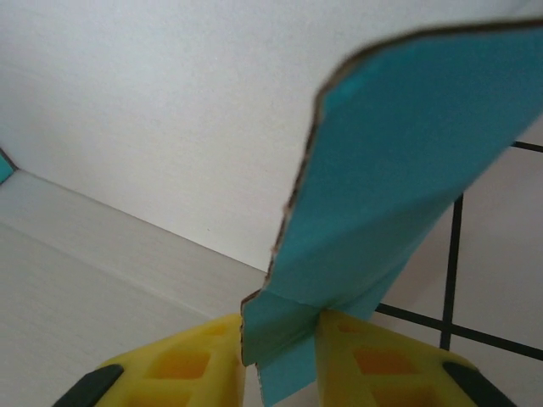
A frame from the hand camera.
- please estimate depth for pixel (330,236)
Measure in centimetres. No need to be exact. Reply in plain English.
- It's about 7 centimeters away.
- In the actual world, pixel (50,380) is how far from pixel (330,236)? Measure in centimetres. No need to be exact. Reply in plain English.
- Around 14 centimeters, point to point.
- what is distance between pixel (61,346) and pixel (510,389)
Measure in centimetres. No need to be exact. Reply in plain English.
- Around 18 centimeters.
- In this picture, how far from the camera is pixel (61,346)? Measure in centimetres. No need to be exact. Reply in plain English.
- The depth is 14 centimeters.
